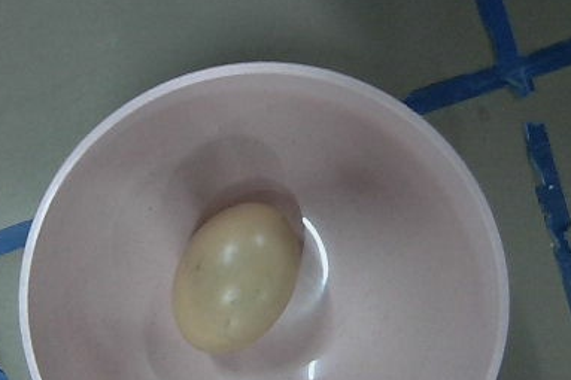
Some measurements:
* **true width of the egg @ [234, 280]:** 41 mm
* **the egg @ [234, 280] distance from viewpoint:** 238 mm
